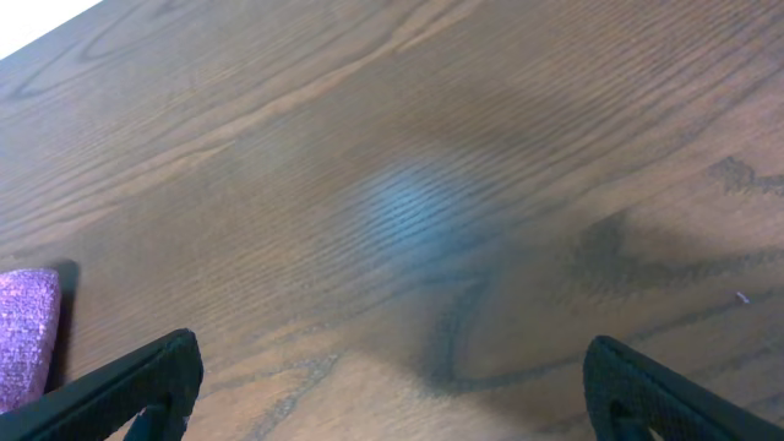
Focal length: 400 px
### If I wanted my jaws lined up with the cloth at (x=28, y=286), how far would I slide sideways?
Left 9.5 in.

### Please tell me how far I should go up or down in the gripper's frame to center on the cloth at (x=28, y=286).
Down 3.1 in.

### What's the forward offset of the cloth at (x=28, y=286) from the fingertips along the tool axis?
5.8 in.

